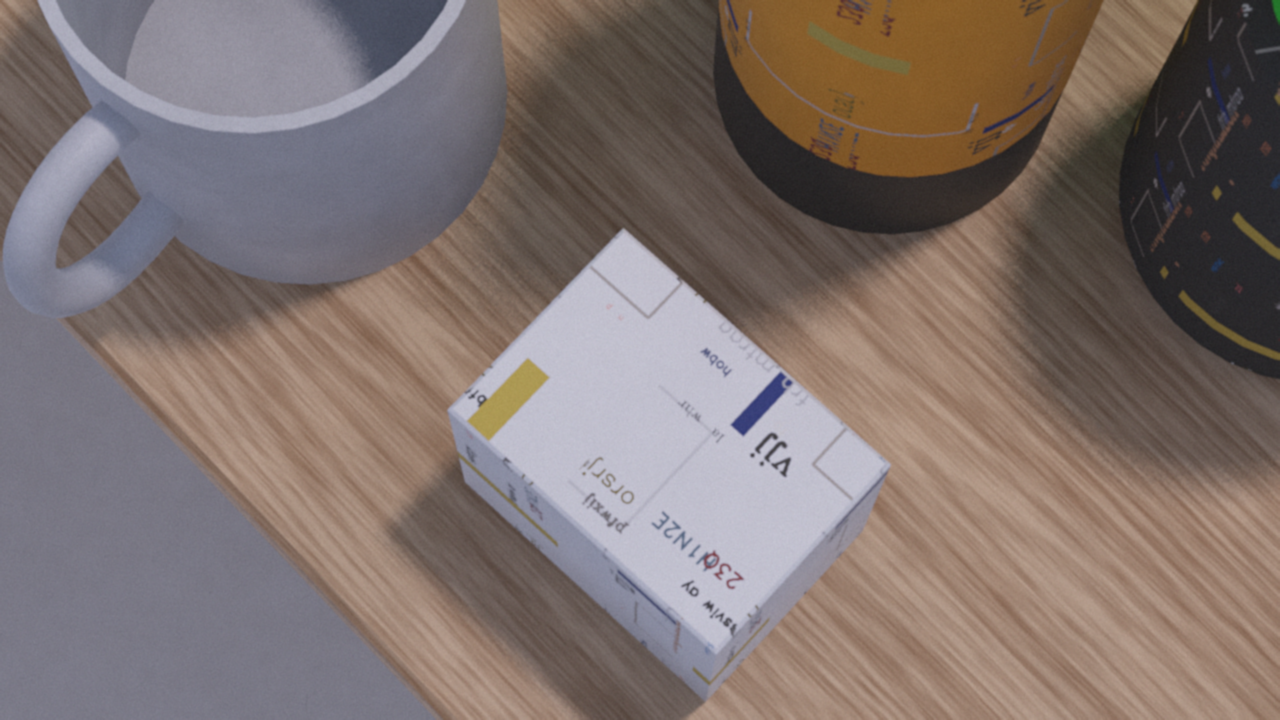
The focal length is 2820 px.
Operator: How far is the mug near (266, 172) from where the picture was taken in cm?
Robot: 53.8 cm
Operator: How far from the camera would you say the point at (561, 549) is in cm?
Robot: 57.1 cm
Operator: Compute the depth of the box near (665, 463) in camera coordinates. In cm, please.
Robot: 53.5 cm
Operator: How far is the point at (307, 164) from me, looking through this camera in cm?
Robot: 53.6 cm
Operator: what is distance of the point at (1006, 669) to the camera
In cm, please.
Robot: 59.2 cm
Operator: Tell me how far into the scene the point at (386, 82) sits, measured from the camera. In cm, please.
Robot: 51.9 cm
